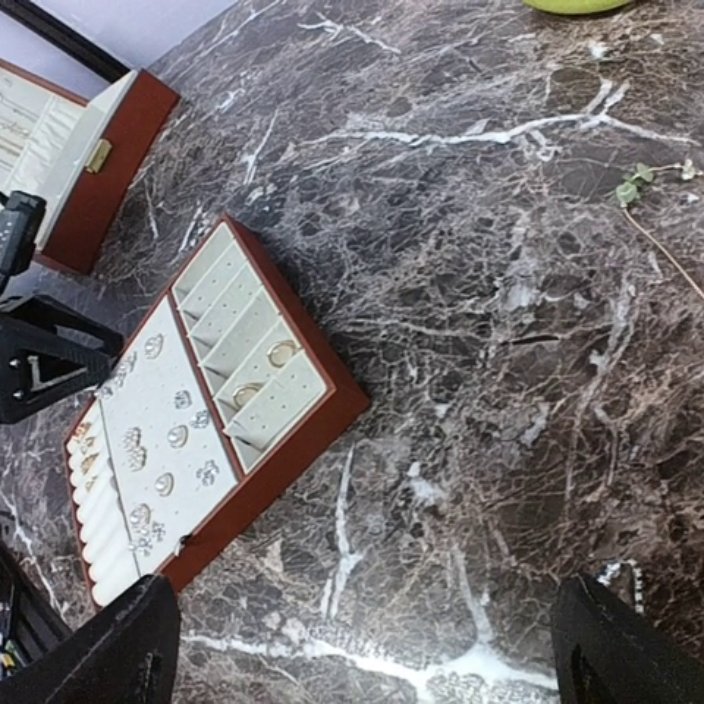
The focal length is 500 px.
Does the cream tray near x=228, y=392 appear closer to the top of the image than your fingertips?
Yes.

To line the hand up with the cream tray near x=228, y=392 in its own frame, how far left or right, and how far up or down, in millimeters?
It's 64 mm to the left and 28 mm down in the gripper's frame.

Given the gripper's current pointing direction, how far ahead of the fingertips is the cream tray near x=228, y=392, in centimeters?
Still 13.7 cm.

